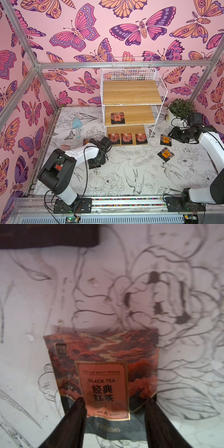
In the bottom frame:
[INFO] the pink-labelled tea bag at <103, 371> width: 3.0 in
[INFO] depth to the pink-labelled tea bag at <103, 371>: 3.3 in
